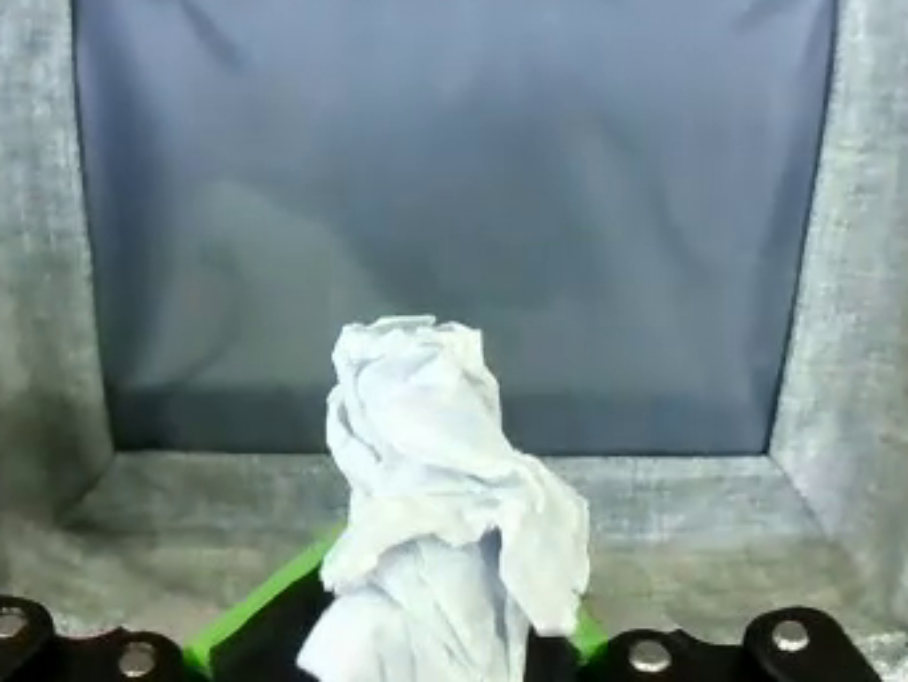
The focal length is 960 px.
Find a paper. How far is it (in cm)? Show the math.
Position in the image: (463, 550)
Endpoints: (326, 579), (577, 607)
Apparent size = √((577 - 326)² + (607 - 579)²) = 253 px
Physical size ≈ 3.1 cm
Depth = focal length · physical size / apparent size = 960 · 3.1 / 253 = 11.8 cm
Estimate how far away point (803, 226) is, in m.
0.252
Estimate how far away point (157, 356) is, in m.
0.283
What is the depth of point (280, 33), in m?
0.246
